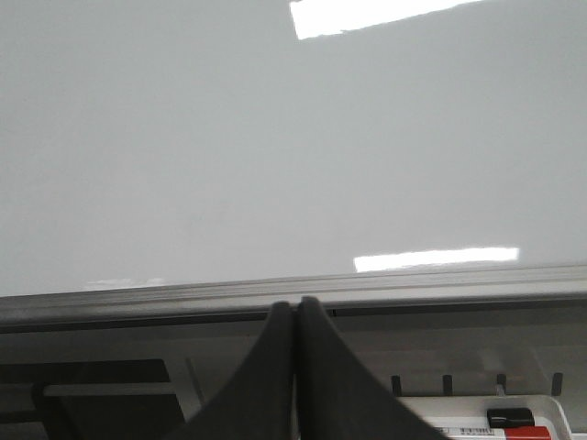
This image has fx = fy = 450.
From where the picture was taken, pixel column 141, row 75 is about thirty-four centimetres away.
From the viewpoint of this photo, pixel column 114, row 82 is thirty-four centimetres away.
From where the picture was taken, pixel column 31, row 262 is about thirty-four centimetres away.
The camera sees pixel column 95, row 116 at a depth of thirty-four centimetres.
The estimated depth of pixel column 253, row 56 from the camera is thirty-two centimetres.
